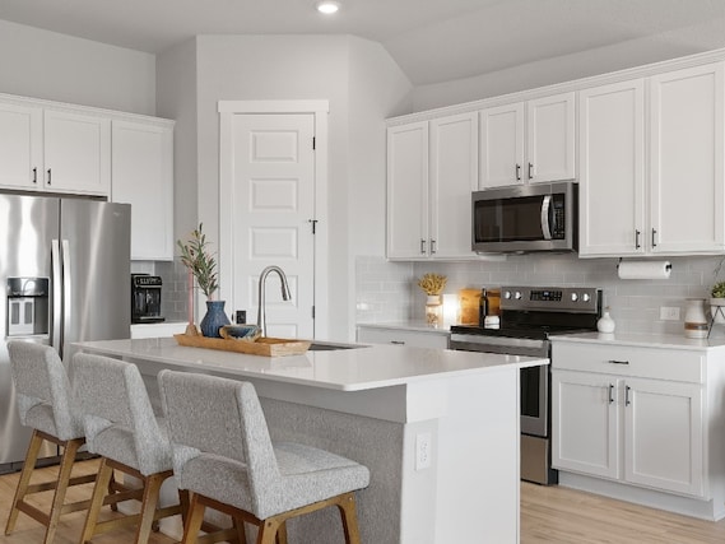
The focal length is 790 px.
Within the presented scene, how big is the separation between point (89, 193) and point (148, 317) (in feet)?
3.20

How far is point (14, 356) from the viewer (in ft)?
11.7

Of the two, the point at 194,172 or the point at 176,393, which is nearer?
the point at 176,393

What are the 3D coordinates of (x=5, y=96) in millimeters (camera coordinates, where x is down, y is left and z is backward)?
(-1136, 2305, -5111)

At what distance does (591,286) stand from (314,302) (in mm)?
1902

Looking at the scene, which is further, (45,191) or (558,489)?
(45,191)

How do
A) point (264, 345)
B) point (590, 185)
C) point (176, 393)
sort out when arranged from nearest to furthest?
point (176, 393), point (264, 345), point (590, 185)

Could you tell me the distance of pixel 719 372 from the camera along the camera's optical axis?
13.1 feet

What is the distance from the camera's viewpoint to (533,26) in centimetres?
503

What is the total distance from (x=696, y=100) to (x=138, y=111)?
402cm

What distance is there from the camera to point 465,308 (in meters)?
5.72

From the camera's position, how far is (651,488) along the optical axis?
4116 mm

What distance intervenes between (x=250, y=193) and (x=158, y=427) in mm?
2931

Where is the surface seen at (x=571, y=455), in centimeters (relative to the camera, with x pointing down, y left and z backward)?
(104, -118, -447)

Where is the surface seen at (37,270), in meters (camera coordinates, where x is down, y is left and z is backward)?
(-0.01, 2.03, -4.93)

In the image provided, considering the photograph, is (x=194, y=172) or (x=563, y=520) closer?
(x=563, y=520)

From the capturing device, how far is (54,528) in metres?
3.40

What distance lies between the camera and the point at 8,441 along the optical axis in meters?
4.80

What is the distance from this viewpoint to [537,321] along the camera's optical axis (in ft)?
17.1

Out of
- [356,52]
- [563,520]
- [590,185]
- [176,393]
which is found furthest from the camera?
[356,52]

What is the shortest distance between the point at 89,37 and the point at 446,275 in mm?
3176

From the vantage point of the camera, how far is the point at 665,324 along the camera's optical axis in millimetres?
4654

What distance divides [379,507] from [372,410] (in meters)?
0.33
